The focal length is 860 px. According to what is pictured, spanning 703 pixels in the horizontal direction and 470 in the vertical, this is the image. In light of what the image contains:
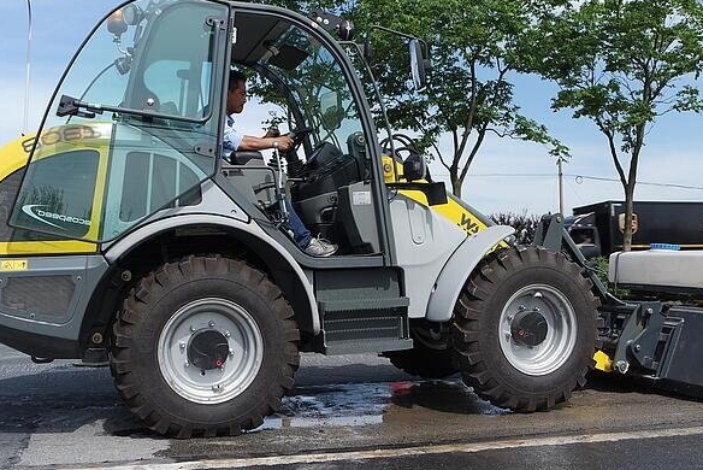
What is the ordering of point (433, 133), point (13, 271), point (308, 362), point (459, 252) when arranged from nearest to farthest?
point (13, 271) → point (459, 252) → point (308, 362) → point (433, 133)

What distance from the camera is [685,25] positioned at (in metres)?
17.5

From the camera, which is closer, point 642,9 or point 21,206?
point 21,206

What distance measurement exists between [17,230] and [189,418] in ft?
4.64

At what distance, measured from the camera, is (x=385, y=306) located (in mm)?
5273

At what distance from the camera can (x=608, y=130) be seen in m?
18.3

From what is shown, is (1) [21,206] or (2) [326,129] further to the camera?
(2) [326,129]

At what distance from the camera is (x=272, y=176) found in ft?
17.2

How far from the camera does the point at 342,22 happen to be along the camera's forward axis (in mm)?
5781

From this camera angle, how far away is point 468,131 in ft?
56.3

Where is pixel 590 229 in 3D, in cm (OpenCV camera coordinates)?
(217, -5, 778)

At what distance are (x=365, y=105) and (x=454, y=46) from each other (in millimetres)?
11292

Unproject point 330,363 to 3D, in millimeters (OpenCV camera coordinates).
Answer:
(-200, 1213, 8134)

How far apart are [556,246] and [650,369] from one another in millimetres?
1077

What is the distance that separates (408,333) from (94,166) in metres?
2.13

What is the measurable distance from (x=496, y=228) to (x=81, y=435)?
290 cm

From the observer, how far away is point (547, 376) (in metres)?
5.54

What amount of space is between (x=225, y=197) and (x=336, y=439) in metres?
1.55

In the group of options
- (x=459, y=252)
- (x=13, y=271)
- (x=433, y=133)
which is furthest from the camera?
(x=433, y=133)

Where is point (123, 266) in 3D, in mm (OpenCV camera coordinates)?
(-1329, 185, 4984)

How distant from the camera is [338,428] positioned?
5.34 m

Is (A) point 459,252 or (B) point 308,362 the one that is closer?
(A) point 459,252

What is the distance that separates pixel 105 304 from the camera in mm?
5034
